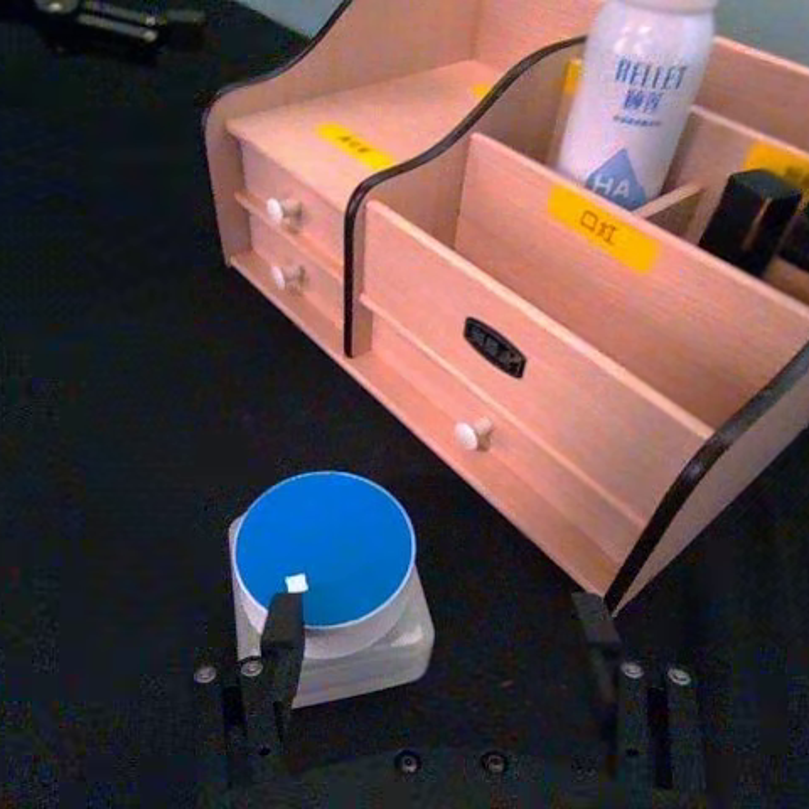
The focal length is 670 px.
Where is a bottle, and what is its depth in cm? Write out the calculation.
Location: (651, 46)
Opposite edges: (582, 78), (688, 109)
Size in pixels = √((688 - 582)² + (109 - 78)²) = 110 px
Physical size ≈ 4.0 cm
Distance from the camera = focal length × physical size / size in pixels = 670 × 4.0 / 110 = 24.4 cm
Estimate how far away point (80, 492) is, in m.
0.270
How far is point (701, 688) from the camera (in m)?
0.230
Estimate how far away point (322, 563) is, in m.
0.193
